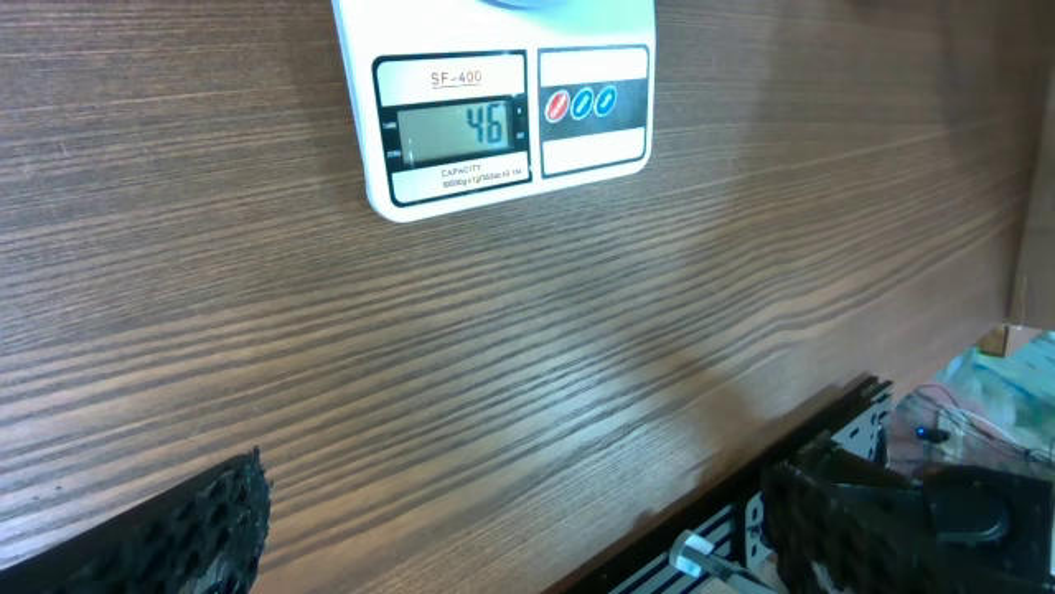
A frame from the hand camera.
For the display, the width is 1.9 centimeters.
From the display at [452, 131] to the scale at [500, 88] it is 2.8 centimeters.
